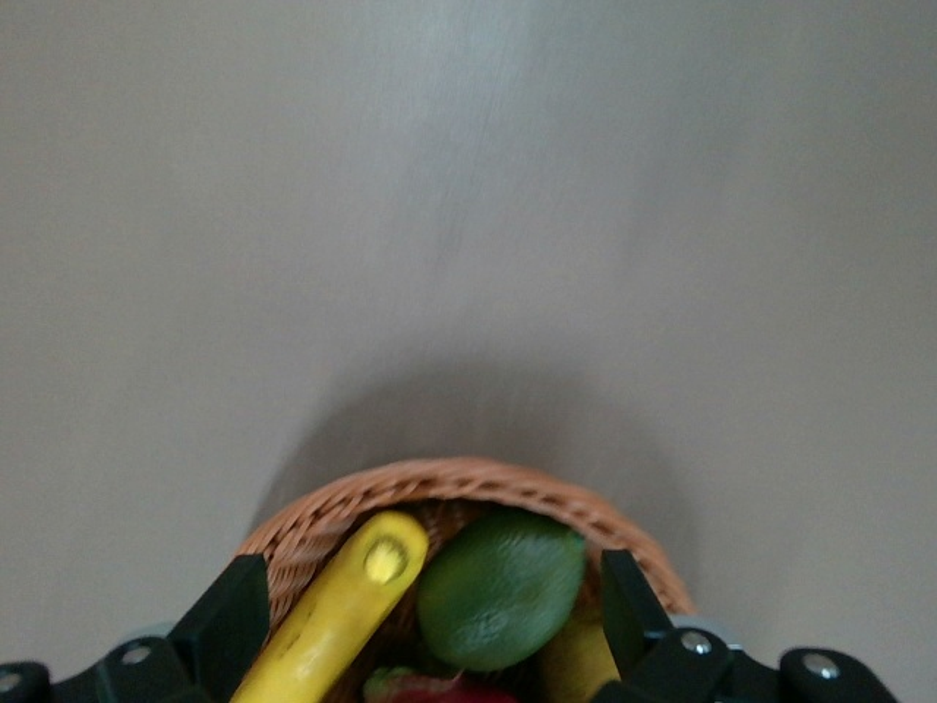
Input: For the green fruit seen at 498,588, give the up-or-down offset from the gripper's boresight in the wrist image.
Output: Down: 4.8 cm.
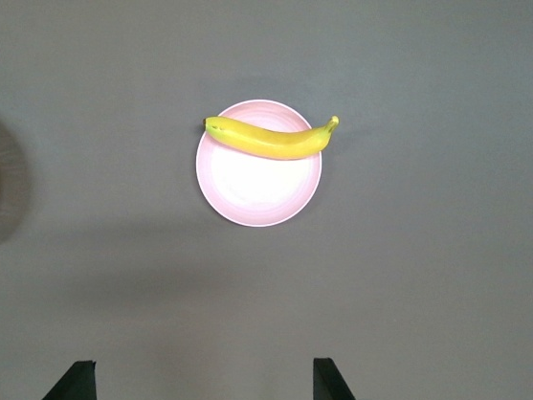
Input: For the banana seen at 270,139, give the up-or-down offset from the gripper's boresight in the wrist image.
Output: Up: 15.1 cm.
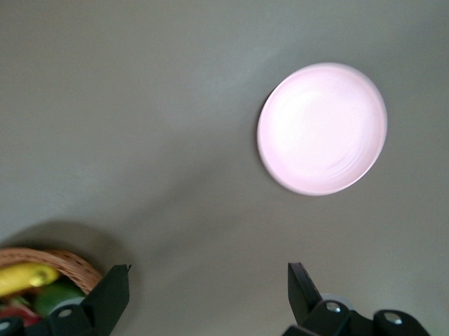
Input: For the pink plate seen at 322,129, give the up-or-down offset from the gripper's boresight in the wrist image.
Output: Up: 9.1 cm.
